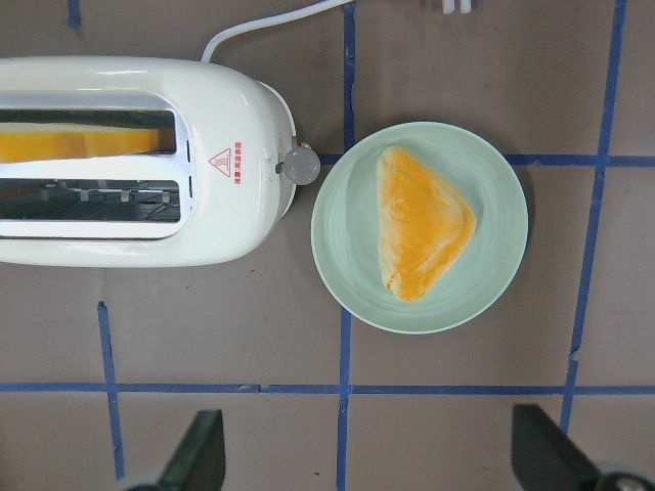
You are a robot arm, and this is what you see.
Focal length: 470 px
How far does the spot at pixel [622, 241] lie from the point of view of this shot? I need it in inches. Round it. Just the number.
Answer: 18
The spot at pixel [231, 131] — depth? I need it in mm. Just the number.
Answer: 284
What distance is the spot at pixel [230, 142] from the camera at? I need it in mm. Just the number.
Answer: 285
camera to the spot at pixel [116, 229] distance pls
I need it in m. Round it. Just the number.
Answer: 0.30
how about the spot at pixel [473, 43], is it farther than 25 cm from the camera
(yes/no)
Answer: yes
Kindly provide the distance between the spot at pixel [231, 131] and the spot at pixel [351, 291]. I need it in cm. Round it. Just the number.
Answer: 22
